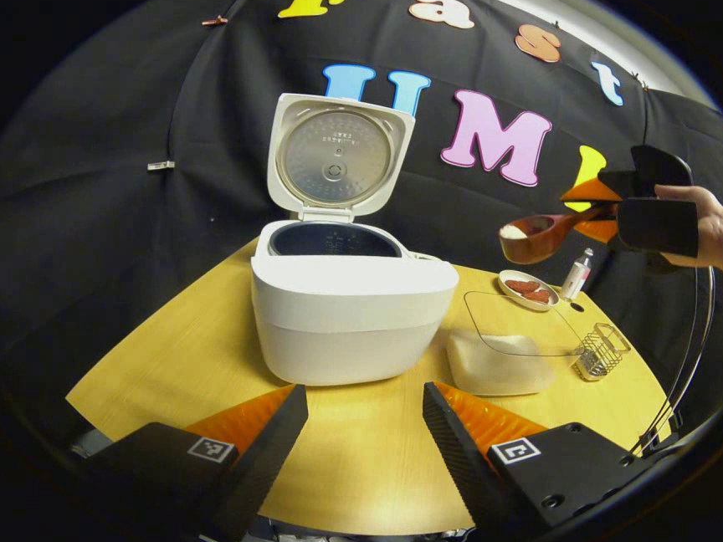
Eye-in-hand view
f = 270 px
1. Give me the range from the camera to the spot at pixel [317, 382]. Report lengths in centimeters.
roughly 29.7 centimeters
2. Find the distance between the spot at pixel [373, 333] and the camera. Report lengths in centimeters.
roughly 26.1 centimeters
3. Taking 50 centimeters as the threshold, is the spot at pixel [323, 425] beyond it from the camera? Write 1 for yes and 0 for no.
0
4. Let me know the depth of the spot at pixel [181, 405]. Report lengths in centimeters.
roughly 23.2 centimeters
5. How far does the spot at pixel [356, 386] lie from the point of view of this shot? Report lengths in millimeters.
roughly 332 millimeters
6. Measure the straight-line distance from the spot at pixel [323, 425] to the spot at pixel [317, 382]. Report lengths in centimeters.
roughly 6.2 centimeters
